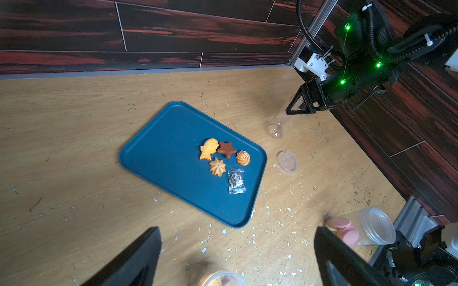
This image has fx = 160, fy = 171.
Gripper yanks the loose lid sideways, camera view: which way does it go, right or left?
left
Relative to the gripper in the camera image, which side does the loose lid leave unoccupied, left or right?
left
